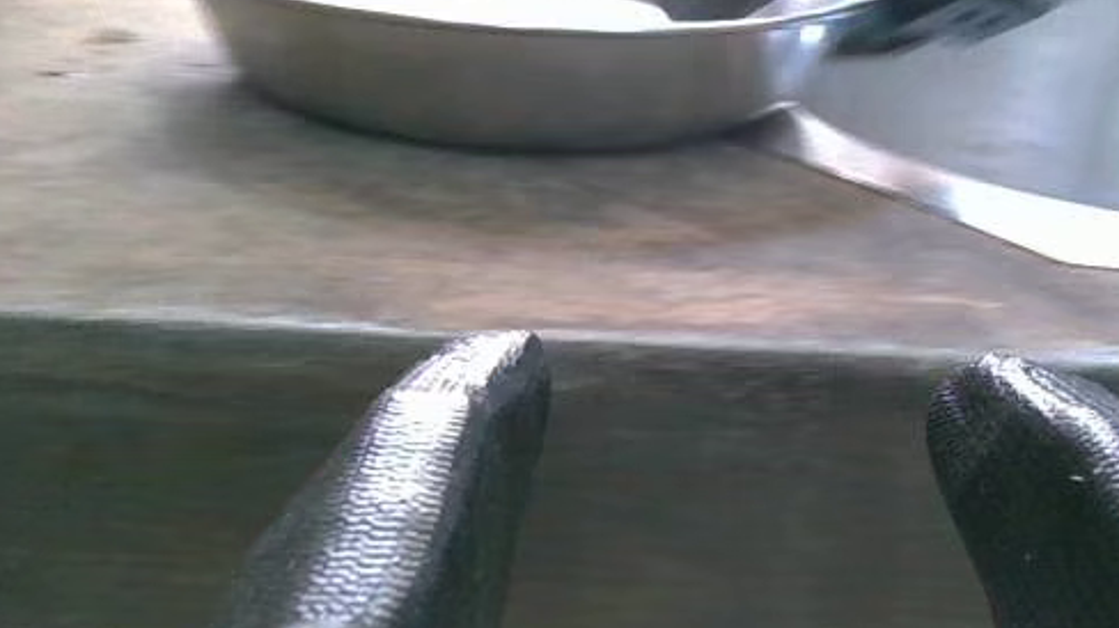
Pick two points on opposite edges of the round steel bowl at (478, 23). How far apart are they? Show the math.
Actual size ≈ 14.2 cm
Opposite edges: (203, 5), (829, 47)
Size in pixels = √((829 - 203)² + (47 - 5)²) = 627 px
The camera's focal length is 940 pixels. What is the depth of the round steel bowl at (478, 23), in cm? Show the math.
Distance = focal length × actual size / size in pixels = 940 × 14.2 / 627 = 21.3 cm
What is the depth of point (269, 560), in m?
0.06
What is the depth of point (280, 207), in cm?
17.6
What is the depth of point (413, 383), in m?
0.08
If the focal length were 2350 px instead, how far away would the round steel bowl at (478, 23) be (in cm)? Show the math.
Distance = focal length × actual size / size in pixels = 2350 × 14.2 / 627 = 53.2 cm
